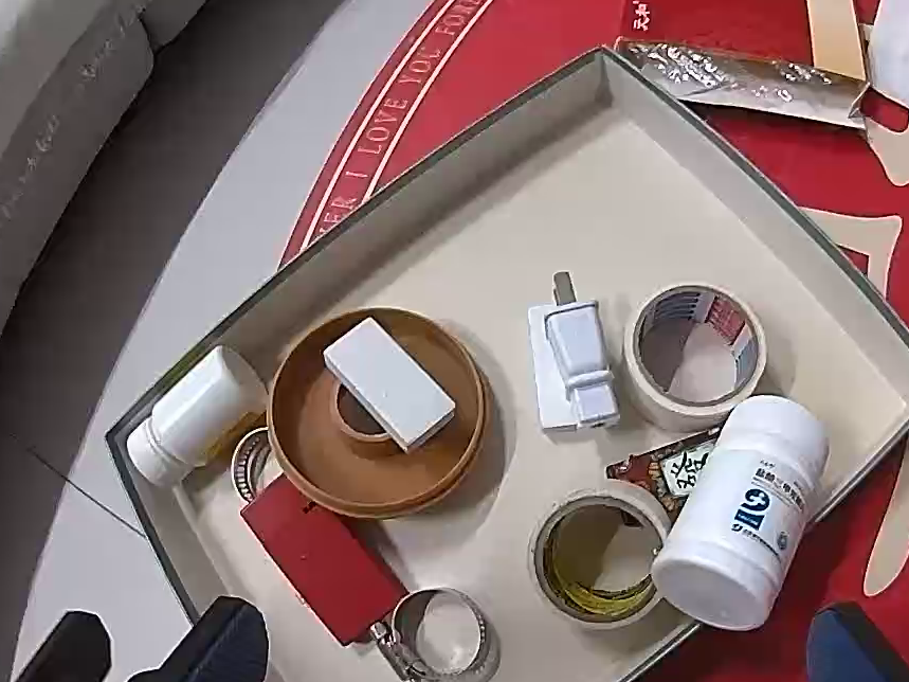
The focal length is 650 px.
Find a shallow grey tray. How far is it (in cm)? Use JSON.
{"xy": [634, 191], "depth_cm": 27.3}
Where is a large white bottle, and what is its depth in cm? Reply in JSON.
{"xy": [750, 530], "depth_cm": 17.3}
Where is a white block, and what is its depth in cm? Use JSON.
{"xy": [391, 381], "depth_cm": 22.4}
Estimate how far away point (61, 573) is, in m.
0.72
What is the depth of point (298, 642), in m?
0.24
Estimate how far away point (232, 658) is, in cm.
9.2
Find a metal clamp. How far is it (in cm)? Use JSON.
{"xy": [443, 635], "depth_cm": 23.7}
